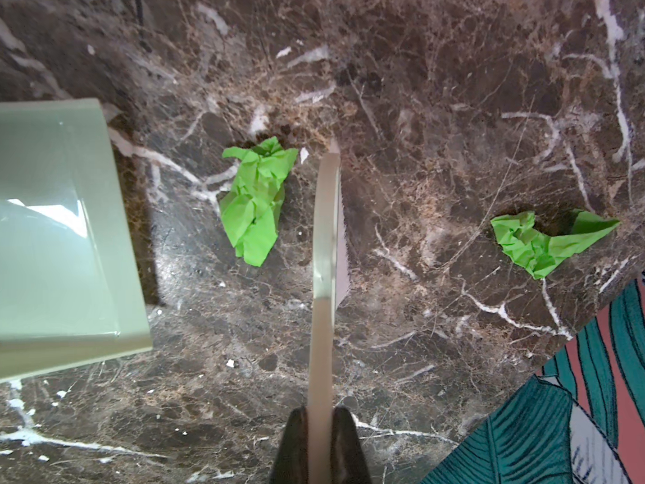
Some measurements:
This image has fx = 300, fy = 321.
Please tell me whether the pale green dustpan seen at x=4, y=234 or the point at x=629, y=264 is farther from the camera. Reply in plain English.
Comparing how far the pale green dustpan seen at x=4, y=234 and the point at x=629, y=264 are from the camera, the farther is the point at x=629, y=264.
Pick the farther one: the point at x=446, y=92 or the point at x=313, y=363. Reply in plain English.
Of the two, the point at x=446, y=92 and the point at x=313, y=363, the farther is the point at x=446, y=92.
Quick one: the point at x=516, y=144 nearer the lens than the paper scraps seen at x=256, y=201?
no
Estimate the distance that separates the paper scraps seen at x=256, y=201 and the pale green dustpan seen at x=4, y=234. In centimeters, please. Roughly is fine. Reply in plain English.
The distance from the paper scraps seen at x=256, y=201 to the pale green dustpan seen at x=4, y=234 is 13 centimeters.
